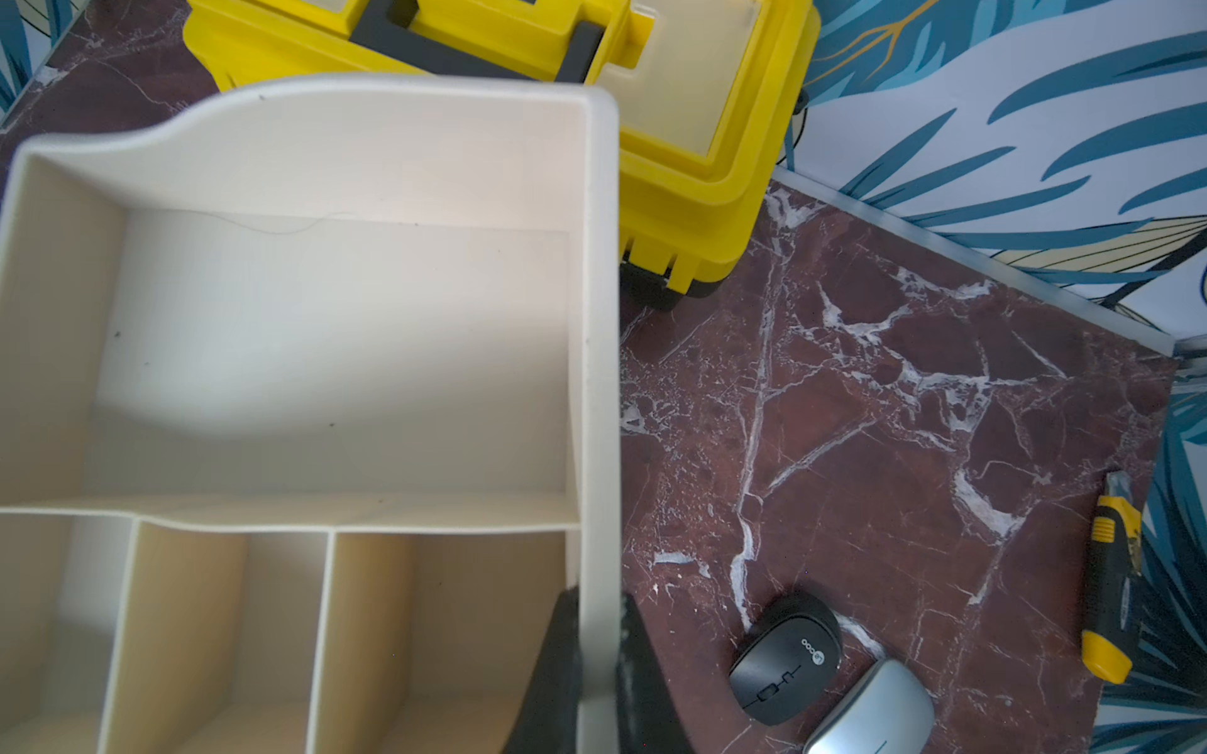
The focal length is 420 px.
Assuming x increases rightward, does the black mouse have a smaller x-coordinate than the image's centre pixel? no
To slide the black mouse toward the centre of the photo, which side of it should you push on, left or right? right
